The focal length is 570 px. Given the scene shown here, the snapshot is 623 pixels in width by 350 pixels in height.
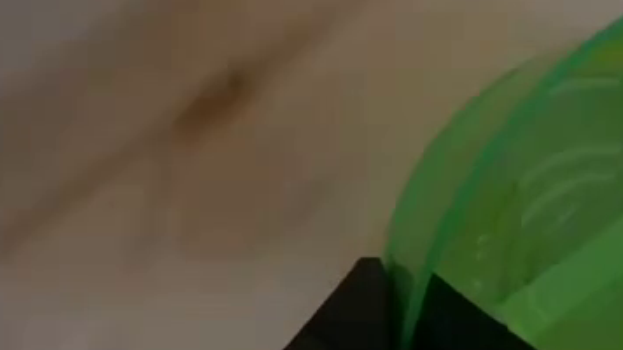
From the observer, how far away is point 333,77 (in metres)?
0.109

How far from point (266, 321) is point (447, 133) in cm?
5.4

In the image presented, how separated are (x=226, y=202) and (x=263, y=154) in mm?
12

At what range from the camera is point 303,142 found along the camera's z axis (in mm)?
111

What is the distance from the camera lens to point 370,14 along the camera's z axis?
4.24 inches

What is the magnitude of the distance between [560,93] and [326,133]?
4.9 cm

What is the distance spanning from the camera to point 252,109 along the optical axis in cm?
10.9

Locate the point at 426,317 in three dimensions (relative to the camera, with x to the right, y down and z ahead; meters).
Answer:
(0.016, 0.020, 0.078)

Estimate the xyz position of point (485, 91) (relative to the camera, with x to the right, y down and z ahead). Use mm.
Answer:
(35, -17, 114)

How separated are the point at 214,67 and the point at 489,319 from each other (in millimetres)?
65

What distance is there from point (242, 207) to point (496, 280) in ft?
0.185

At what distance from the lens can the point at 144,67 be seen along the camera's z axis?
0.341ft

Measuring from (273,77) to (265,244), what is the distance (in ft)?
0.109

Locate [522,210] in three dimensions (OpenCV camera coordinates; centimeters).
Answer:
(4.5, 0.8, 11.8)

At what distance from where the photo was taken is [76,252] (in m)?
0.110

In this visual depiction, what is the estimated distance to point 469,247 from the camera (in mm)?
118

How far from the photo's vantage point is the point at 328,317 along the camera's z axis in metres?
0.078

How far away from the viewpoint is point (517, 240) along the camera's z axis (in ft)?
0.391
